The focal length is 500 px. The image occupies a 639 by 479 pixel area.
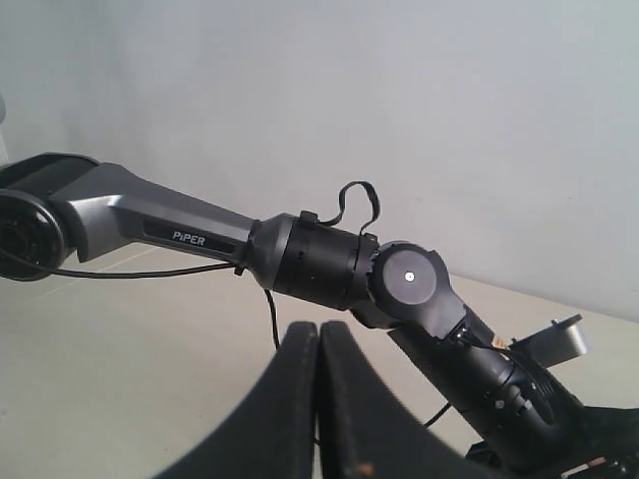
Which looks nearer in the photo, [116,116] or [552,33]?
[552,33]

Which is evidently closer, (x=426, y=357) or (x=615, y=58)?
(x=426, y=357)

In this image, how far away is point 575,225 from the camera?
69.3 cm

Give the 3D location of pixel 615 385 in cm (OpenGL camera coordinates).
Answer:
(33.7, -16.7, -58.7)

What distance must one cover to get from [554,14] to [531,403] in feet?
1.556

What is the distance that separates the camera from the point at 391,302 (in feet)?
1.167

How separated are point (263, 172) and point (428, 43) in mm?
427

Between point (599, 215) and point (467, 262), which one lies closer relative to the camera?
point (599, 215)

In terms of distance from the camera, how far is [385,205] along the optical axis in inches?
33.97

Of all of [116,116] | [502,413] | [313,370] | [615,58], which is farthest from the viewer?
[116,116]

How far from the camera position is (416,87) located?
0.733m

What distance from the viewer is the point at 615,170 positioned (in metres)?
0.632

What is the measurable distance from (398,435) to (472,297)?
0.744 m

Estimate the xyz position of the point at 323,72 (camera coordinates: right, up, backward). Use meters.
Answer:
(0.006, 0.274, -0.814)

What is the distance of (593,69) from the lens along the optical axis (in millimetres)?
597

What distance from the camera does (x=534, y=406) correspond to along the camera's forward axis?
1.124ft

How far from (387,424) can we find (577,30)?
651mm

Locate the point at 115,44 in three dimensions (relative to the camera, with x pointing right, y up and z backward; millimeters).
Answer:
(-441, 423, -1075)

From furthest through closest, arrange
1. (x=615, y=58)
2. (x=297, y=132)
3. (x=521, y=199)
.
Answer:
(x=297, y=132), (x=521, y=199), (x=615, y=58)

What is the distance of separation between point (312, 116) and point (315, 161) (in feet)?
0.272

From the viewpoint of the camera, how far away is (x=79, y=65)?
46.70 inches

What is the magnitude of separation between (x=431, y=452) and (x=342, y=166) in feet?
2.698

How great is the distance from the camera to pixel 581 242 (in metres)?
0.699
